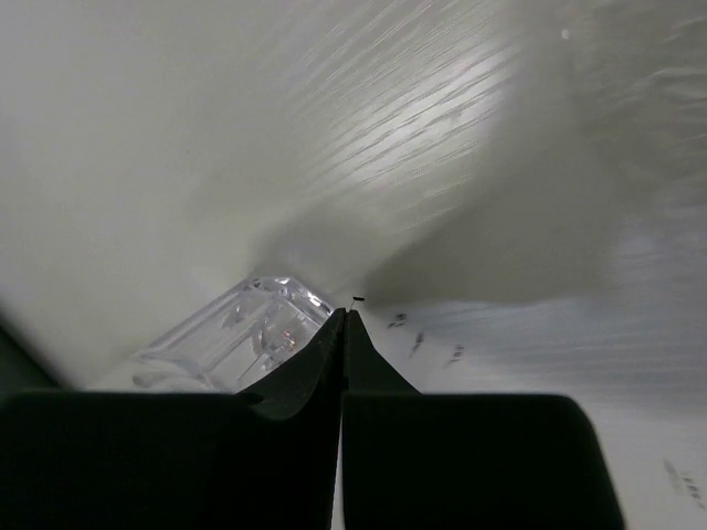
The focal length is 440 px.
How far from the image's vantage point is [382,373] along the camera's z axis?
3.50 inches

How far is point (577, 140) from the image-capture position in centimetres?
9.2

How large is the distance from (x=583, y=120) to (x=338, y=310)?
88 mm

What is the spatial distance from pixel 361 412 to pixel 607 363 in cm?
11.0

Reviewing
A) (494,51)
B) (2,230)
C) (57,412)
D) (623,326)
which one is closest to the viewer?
(57,412)

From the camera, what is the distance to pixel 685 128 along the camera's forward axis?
0.08 meters

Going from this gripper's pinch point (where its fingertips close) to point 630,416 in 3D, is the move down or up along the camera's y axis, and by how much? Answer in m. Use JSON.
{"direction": "down", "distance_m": 0.026}

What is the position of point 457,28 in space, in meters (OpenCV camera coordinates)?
(0.020, -0.049, 0.091)

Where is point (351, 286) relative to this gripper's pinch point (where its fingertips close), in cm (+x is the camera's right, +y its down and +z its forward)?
(0.2, -1.0, 0.2)

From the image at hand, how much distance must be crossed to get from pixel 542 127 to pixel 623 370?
0.07 metres

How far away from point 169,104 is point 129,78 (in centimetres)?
1.8

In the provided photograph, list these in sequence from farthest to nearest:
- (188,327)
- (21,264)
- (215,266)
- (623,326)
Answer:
(21,264)
(188,327)
(215,266)
(623,326)

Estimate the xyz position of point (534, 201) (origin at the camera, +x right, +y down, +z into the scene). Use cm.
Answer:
(4.1, -1.4, 10.4)

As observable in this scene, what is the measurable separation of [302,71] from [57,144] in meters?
0.14

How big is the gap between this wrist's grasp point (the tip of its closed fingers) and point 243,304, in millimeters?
63

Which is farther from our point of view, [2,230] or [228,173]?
[2,230]

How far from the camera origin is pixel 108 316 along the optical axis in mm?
281

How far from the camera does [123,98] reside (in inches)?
6.09

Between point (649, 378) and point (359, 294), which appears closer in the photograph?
point (649, 378)

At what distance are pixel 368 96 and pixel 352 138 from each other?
0.042 ft

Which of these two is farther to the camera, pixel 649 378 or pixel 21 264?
pixel 21 264

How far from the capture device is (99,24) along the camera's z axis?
0.14m

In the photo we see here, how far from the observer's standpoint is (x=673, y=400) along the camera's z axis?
115 millimetres

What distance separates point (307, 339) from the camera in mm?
181

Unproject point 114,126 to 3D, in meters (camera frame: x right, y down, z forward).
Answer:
(-0.096, -0.052, 0.166)

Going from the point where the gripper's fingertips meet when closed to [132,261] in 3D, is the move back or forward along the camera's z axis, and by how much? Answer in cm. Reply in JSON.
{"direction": "forward", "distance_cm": 7.3}

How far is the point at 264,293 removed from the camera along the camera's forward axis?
0.586ft
